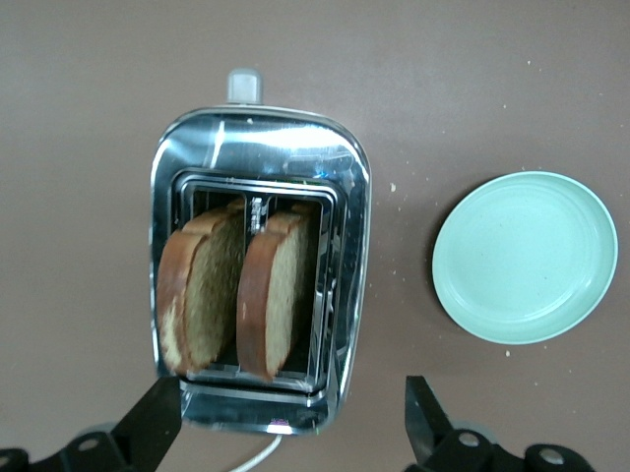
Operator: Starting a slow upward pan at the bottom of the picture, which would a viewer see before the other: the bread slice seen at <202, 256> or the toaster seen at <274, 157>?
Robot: The bread slice.
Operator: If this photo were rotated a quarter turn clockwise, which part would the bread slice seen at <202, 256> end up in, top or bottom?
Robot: Top.
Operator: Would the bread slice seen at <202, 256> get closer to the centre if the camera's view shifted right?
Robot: No.
